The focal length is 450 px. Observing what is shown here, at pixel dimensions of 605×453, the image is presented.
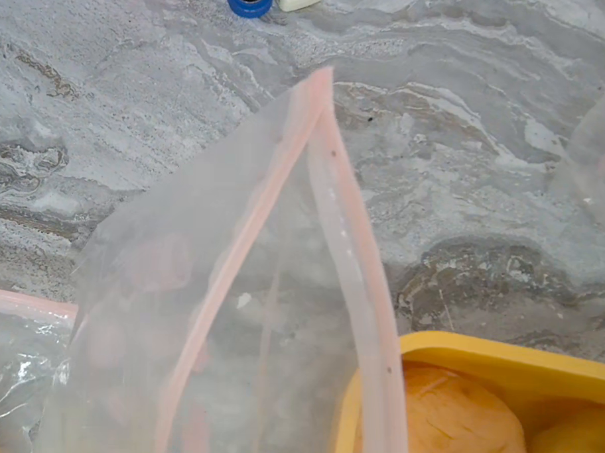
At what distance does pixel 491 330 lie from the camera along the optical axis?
13.60 inches

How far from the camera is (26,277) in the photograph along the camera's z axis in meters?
0.281

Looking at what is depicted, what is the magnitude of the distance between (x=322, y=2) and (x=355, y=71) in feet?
0.224

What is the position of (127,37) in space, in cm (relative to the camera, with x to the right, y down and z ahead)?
(-14.8, -15.2, 35.6)

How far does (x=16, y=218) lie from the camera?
0.954 feet

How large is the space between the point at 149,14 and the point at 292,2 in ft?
0.394

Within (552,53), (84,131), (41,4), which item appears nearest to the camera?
(84,131)

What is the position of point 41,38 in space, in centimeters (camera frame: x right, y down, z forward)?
(-22.2, -15.5, 33.9)

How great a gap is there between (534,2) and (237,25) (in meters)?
0.239

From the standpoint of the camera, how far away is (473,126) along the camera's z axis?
39.1cm

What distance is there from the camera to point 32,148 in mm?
309

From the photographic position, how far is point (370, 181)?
0.360m

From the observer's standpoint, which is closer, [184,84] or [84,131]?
[84,131]

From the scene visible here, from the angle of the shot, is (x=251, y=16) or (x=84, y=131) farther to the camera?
(x=251, y=16)

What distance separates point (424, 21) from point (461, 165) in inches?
4.78

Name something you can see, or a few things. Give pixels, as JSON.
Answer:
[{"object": "clear zipper bag", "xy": [223, 320]}]

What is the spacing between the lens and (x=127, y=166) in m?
0.322

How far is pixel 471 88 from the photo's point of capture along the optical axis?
0.402 meters
